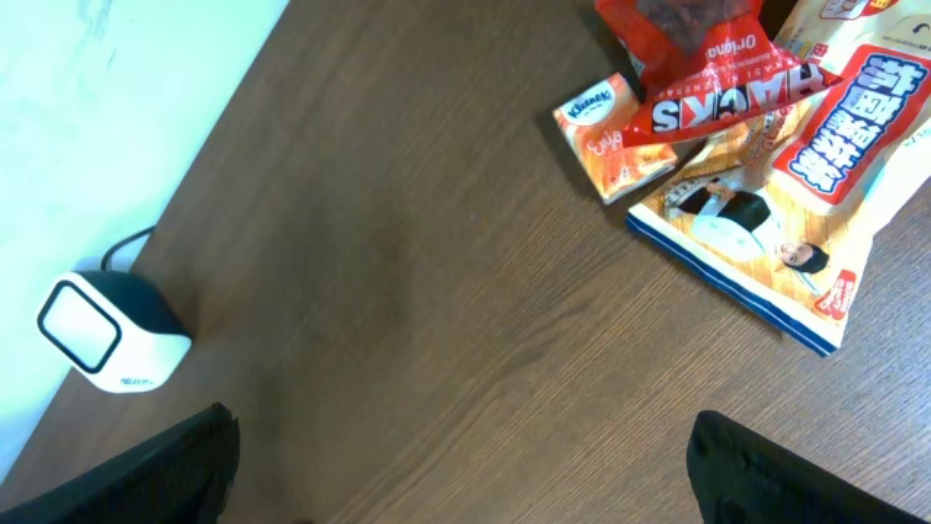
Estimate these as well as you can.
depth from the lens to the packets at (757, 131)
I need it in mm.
285
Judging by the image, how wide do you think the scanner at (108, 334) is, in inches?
5.7
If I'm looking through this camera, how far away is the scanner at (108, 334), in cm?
46.4
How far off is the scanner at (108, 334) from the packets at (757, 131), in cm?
58.0
